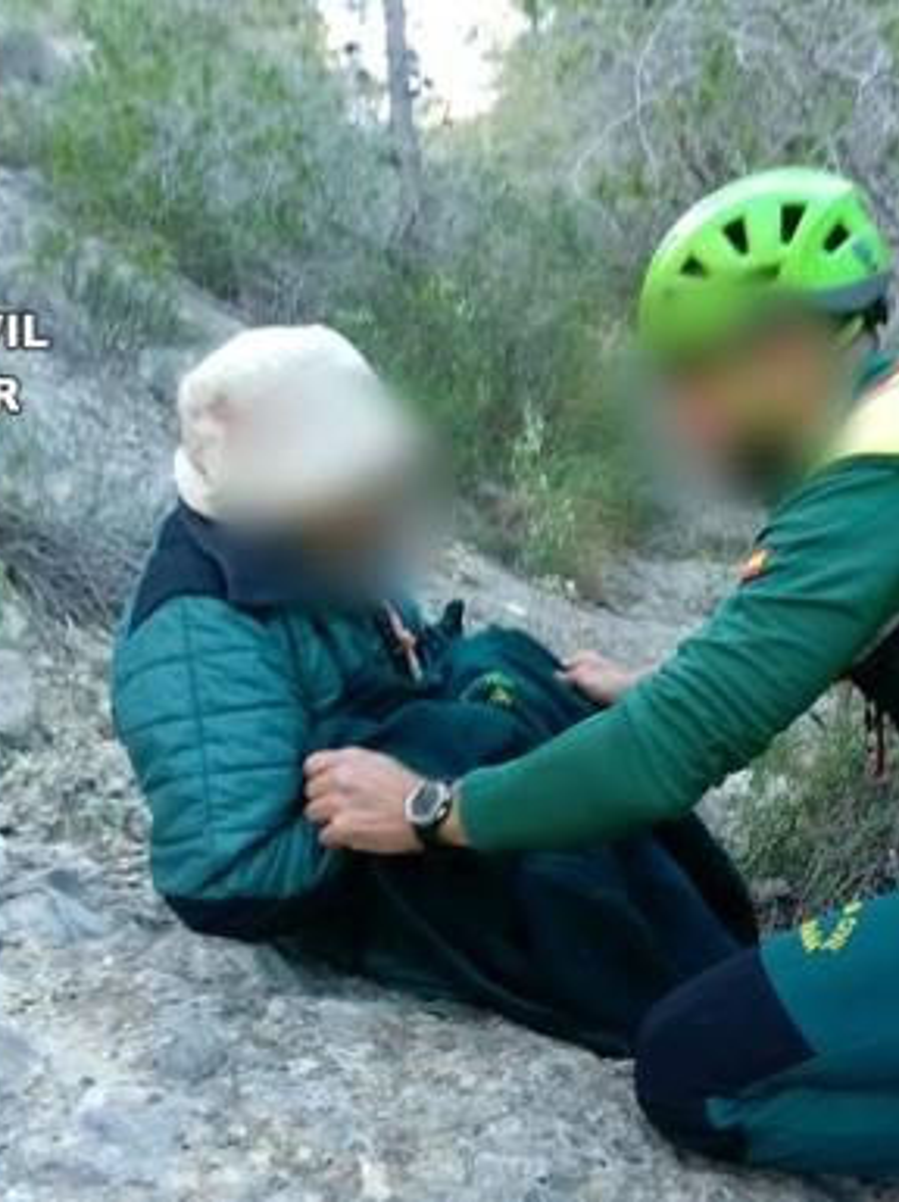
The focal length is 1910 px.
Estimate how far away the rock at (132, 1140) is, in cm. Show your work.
Edges: (76, 1119), (188, 1119)
Actual size ~ 13.3 cm
Apparent size = 188 - 76 = 112 px
Depth = focal length * actual size / apparent size = 1910 * 13.3 / 112 = 226.8 cm
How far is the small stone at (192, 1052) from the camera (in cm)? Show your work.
Edges: (155, 1055), (229, 1054)
Actual size ~ 9.5 cm
Apparent size = sqrt((229 - 155)**2 + (1055 - 1054)**2) = 74 px
Depth = focal length * actual size / apparent size = 1910 * 9.5 / 74 = 245.2 cm
